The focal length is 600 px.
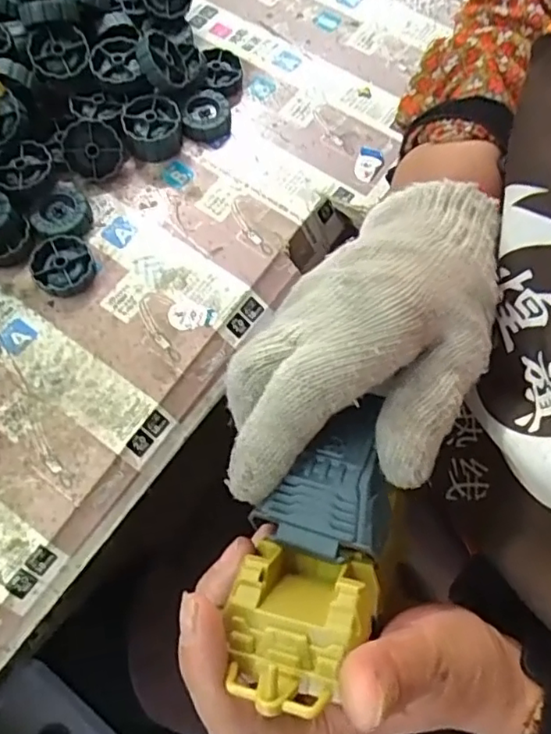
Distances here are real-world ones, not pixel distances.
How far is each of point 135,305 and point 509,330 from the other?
22.4cm

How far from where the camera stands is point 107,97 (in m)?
0.40

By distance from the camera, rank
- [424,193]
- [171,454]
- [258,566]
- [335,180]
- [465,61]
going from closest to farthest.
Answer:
1. [258,566]
2. [424,193]
3. [465,61]
4. [171,454]
5. [335,180]

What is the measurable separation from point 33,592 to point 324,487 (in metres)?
0.19

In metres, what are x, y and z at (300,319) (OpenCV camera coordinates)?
(0.010, -0.020, 0.253)

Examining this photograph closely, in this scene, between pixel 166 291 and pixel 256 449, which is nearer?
pixel 256 449

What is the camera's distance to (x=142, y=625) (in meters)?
0.48

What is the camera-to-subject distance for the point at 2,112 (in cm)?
39.3

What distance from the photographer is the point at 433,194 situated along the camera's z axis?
28.3 cm

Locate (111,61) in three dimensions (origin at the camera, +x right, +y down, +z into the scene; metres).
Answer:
(-0.112, -0.209, 0.402)

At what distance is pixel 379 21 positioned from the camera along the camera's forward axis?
0.48 m

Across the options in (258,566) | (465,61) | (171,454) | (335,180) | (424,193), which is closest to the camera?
(258,566)

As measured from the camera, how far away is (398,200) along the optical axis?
0.29 meters

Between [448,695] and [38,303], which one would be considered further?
[38,303]

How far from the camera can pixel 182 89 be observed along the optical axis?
1.358ft

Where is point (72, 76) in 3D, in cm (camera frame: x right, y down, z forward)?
(-13.7, -19.8, 40.0)

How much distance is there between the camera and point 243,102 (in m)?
0.44

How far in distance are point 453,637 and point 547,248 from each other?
0.549 feet

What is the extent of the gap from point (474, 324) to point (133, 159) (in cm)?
27.6

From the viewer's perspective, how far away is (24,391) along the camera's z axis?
1.180 feet

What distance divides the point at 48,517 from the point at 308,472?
0.555ft

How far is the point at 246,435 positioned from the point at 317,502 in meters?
0.04

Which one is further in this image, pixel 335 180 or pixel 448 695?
pixel 335 180
